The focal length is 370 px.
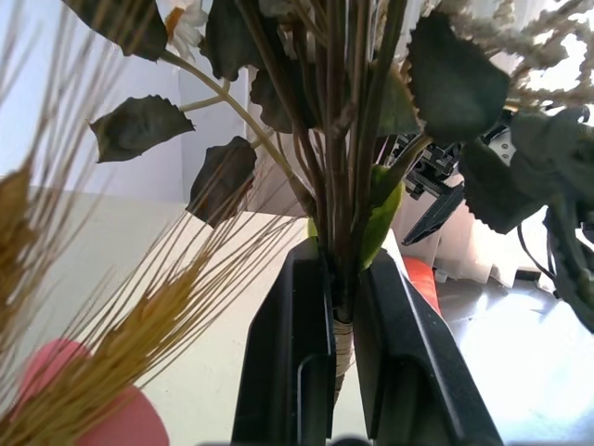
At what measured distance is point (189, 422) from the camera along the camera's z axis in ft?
1.05

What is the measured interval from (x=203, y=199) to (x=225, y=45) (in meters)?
0.04

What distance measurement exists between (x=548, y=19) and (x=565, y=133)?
0.02m

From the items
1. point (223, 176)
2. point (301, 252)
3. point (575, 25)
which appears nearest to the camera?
point (575, 25)

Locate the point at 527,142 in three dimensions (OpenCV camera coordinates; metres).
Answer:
(0.050, -0.018, 0.079)

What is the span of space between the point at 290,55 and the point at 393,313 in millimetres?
56

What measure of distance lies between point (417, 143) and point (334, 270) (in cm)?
3.3

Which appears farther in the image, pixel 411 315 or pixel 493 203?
pixel 493 203

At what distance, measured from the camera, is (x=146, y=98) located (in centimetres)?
11.4

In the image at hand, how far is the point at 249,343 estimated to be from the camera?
6.6 cm

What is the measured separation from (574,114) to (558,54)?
0.046 feet

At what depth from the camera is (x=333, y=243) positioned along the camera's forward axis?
8.1 cm

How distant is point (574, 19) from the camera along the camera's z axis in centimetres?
6.0

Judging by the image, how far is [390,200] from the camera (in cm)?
7.8

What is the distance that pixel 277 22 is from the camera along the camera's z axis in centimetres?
7.5

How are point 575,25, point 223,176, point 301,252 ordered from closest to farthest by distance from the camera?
point 575,25 < point 301,252 < point 223,176

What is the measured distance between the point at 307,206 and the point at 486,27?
1.99 inches

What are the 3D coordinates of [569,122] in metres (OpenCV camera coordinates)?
(0.053, -0.020, 0.071)

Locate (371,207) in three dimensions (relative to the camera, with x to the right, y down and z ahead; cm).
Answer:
(1.5, -0.4, 7.7)

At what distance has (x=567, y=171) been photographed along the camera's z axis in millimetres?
76

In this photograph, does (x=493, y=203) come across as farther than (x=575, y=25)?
Yes

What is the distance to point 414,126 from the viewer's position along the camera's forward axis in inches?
2.91
